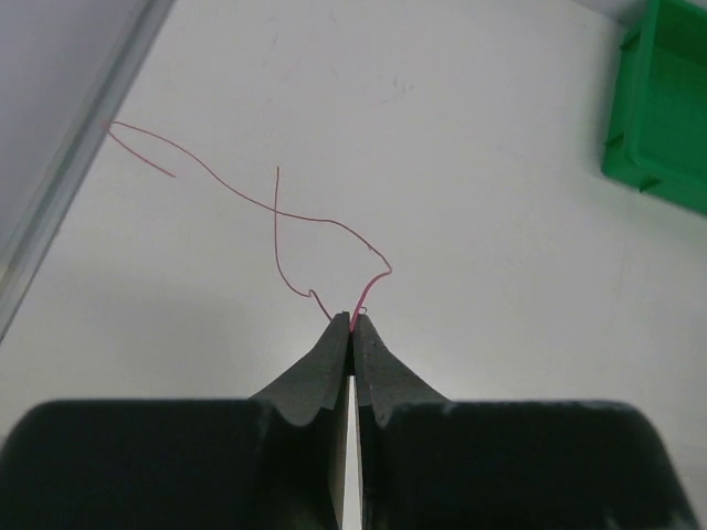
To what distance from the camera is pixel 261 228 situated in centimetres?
44.9

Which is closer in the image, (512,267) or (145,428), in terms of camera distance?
(145,428)

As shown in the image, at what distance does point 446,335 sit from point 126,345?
32.2cm

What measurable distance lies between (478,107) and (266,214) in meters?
0.30

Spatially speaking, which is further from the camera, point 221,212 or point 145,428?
point 221,212

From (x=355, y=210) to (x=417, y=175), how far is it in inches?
3.46

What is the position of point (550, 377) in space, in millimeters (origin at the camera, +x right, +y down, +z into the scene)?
(235, 108, 468)

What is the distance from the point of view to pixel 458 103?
1.703 ft

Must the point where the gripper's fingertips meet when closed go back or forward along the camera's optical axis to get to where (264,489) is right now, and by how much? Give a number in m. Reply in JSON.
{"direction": "back", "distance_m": 0.118}

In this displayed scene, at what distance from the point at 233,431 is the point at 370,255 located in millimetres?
434

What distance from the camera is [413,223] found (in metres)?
0.48

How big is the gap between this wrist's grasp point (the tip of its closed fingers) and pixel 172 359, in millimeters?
314

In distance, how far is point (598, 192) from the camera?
0.52 metres

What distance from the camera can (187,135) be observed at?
0.46m

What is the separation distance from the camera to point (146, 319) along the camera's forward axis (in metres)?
0.42

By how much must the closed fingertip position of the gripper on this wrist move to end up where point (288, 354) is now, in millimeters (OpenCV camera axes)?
(-50, 58, 280)

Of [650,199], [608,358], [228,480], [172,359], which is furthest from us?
[650,199]

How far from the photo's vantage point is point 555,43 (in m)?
0.56

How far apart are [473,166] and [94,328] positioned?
444mm

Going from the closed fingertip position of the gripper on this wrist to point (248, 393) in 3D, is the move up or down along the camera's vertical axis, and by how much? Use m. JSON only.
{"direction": "down", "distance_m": 0.093}

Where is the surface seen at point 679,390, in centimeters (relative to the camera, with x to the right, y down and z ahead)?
(40.2, 12.8, 48.6)

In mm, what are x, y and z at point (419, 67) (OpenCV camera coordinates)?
(99, -265, 521)

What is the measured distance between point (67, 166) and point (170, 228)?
13.6cm

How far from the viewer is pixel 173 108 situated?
0.47m

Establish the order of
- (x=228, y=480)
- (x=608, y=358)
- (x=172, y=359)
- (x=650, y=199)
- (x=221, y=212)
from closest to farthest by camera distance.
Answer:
(x=228, y=480) → (x=172, y=359) → (x=221, y=212) → (x=608, y=358) → (x=650, y=199)

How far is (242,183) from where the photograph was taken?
457 millimetres

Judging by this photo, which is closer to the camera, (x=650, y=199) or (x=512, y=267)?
(x=512, y=267)
